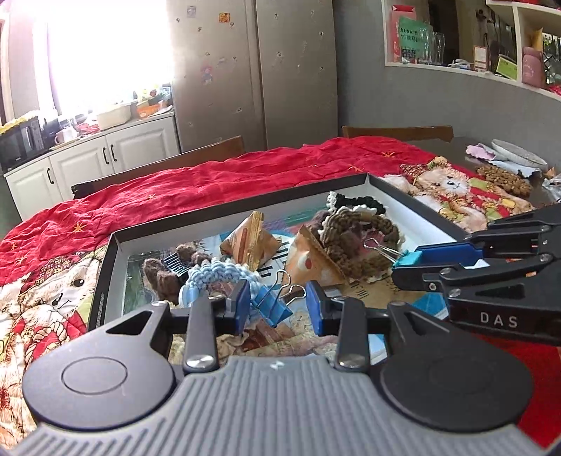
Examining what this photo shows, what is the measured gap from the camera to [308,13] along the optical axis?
107.3cm

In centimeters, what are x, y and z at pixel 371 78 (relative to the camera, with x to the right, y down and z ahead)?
(49.9, -77.1, 117.3)

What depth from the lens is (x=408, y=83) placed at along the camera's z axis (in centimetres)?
97.6

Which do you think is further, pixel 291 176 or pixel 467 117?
pixel 467 117

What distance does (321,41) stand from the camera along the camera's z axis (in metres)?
1.185

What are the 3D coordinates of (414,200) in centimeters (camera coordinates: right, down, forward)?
(15.0, -2.5, 25.8)

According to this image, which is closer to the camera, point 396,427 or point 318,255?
point 396,427

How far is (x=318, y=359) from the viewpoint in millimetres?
61

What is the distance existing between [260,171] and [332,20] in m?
1.315

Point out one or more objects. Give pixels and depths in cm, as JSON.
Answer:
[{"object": "shallow dark-rimmed tray", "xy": [242, 207], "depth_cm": 28.1}, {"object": "blue binder clip", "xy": [272, 309], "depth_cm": 14.5}, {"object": "red tablecloth", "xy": [217, 182], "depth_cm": 41.1}]

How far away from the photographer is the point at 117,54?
1.380 meters

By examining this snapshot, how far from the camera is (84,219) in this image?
1.101 ft

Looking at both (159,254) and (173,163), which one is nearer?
(159,254)

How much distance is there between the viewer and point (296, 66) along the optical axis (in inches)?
47.71

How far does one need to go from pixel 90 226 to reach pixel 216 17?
116.7 cm

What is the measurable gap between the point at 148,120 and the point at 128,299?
1504mm

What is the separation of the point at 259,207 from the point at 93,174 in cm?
159.5

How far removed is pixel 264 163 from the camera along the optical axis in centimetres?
46.7
